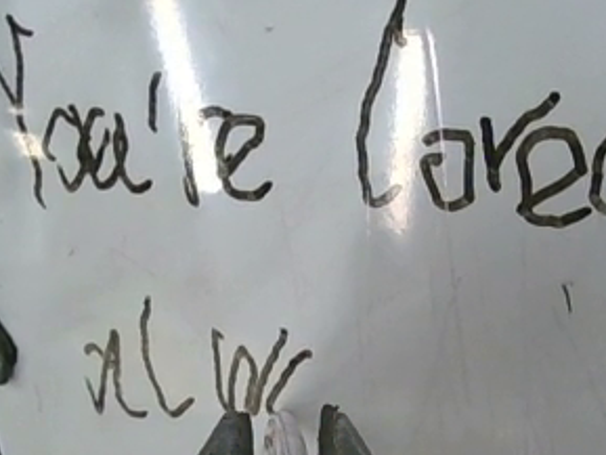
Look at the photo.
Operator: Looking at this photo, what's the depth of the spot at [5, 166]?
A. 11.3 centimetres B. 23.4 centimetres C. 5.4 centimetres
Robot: B
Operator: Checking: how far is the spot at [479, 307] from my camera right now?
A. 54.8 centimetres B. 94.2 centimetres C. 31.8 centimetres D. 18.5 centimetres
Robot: D
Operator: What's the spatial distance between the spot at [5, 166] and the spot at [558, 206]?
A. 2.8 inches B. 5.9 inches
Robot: B
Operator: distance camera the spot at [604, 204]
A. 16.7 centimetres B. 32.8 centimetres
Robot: A
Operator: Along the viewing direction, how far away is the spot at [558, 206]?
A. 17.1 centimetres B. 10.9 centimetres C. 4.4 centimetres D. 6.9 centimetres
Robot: A
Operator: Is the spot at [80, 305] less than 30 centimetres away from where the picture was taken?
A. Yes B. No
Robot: A
